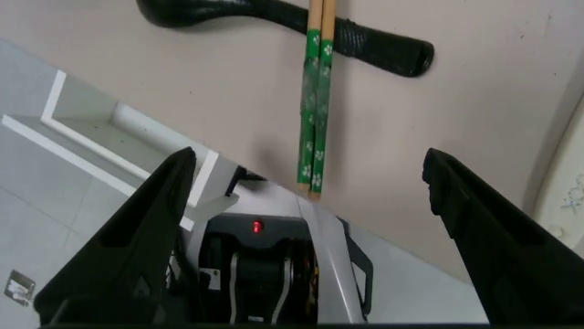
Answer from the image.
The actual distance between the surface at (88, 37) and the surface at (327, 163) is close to 17.1 centimetres.
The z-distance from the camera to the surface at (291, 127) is 17.2 centimetres.
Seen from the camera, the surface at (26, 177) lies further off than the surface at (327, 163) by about 94.4 centimetres.
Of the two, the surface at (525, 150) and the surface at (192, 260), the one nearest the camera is the surface at (525, 150).
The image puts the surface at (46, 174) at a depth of 109.7 centimetres.
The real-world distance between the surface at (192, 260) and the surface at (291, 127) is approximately 72.5 centimetres.
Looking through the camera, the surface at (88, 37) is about 18.7 centimetres away.
